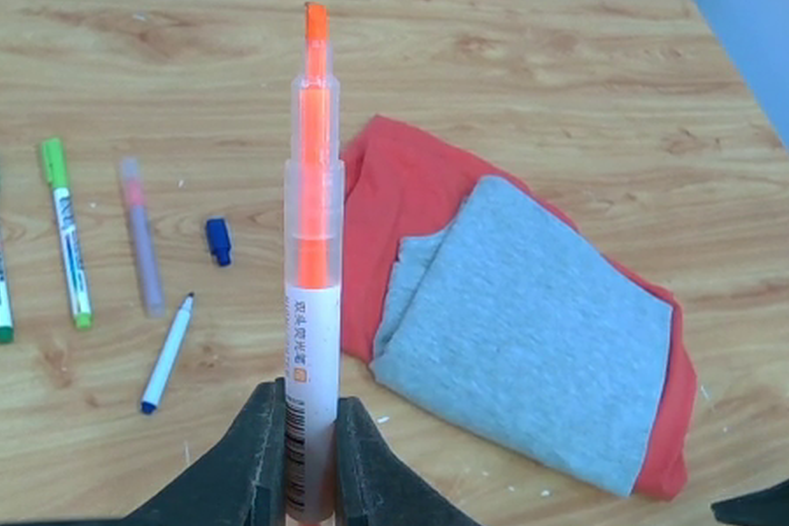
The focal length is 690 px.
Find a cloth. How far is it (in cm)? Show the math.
Location: (512, 332)
Edge pixels: (397, 265), (663, 383)
Size in pixels = √((663 - 397)² + (383 - 265)²) = 291 px
Actual size ≈ 21.6 cm
Depth = focal length · actual size / size in pixels = 690 · 21.6 / 291 = 51.2 cm
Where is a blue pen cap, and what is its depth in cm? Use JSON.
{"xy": [218, 227], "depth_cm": 47.0}
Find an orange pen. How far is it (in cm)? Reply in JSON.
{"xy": [314, 169], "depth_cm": 11.0}
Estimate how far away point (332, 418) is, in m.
0.126
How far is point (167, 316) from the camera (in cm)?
44.3
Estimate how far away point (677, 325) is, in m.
0.536
